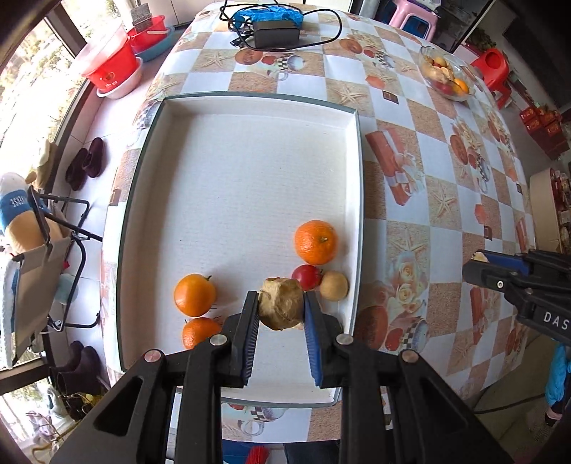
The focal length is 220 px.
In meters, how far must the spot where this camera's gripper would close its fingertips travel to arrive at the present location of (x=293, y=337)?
0.079

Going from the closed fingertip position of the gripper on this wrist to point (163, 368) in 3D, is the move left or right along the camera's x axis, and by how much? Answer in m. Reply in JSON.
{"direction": "left", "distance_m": 0.042}

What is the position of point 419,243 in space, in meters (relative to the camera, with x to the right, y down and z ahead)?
(0.153, -0.001, 0.208)

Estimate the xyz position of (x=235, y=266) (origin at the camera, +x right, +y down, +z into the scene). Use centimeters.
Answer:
(-4.0, 2.0, 19.2)

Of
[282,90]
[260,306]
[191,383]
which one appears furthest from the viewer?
[282,90]

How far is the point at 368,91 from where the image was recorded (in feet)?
0.748

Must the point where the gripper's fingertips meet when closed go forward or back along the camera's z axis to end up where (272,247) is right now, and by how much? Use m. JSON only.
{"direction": "forward", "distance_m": 0.065}

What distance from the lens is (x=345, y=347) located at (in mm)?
72

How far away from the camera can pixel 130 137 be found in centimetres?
20.1

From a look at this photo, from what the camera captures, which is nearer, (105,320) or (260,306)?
(260,306)

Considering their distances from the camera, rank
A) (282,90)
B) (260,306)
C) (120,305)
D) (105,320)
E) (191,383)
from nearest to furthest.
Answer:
(191,383) → (260,306) → (120,305) → (105,320) → (282,90)

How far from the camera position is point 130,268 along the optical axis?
173 millimetres

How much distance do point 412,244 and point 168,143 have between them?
28.8cm

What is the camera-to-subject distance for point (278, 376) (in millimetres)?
183

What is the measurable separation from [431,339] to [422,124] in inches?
11.21

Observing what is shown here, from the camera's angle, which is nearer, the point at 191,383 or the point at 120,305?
the point at 191,383

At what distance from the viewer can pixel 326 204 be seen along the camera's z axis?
204 millimetres

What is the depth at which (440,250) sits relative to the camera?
209mm

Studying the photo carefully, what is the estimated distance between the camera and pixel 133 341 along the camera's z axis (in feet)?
0.562

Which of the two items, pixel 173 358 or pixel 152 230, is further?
pixel 152 230

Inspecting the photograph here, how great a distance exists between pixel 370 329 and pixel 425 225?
13.1 cm

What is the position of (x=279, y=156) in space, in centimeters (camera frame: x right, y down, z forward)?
(-0.1, -8.7, 20.6)

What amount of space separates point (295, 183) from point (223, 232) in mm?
82

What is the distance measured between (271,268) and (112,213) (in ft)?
0.613

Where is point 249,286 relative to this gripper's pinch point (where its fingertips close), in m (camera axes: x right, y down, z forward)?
(-0.027, 0.003, 0.060)

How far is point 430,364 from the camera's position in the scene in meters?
0.193

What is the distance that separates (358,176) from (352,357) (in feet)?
0.518
